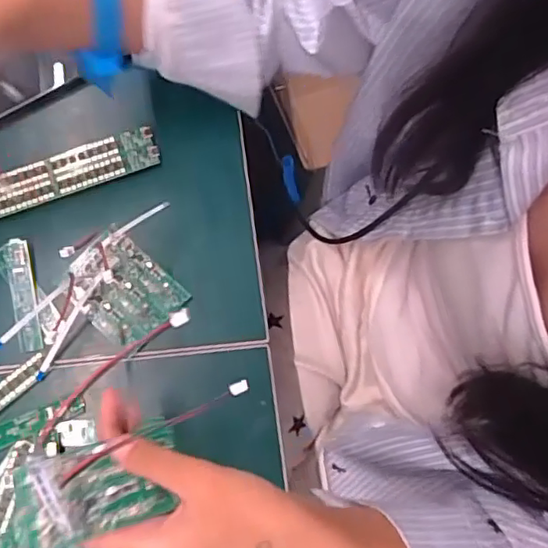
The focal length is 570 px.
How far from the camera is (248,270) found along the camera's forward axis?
44.5 centimetres

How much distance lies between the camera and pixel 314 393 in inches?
20.81

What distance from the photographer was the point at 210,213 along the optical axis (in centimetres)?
44.9

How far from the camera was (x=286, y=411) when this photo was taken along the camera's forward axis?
0.508 m

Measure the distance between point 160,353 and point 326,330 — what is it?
18.7 cm

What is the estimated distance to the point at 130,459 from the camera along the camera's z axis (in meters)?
0.273

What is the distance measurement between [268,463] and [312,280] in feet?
0.678

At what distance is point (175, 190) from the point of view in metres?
0.444

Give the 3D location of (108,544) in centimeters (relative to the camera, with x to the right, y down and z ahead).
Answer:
(-8.0, 13.1, 25.9)

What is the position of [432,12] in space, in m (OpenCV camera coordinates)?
(0.082, -0.140, 0.328)

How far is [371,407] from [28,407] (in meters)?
0.307

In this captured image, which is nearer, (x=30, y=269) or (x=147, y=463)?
(x=147, y=463)

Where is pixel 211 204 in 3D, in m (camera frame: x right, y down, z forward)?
(-0.052, -0.054, 0.450)

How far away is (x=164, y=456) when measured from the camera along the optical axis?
0.902 ft

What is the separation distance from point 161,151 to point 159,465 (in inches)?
10.14

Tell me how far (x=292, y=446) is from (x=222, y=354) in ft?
0.507

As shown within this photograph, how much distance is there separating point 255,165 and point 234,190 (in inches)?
14.81

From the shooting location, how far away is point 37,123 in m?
0.448

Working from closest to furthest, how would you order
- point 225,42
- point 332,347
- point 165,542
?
point 165,542 < point 225,42 < point 332,347

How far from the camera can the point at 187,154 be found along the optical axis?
44.7 cm

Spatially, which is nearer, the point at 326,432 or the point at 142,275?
the point at 142,275

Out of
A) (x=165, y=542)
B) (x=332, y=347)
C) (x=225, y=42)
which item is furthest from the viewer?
(x=332, y=347)

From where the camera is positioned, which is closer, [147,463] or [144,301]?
[147,463]
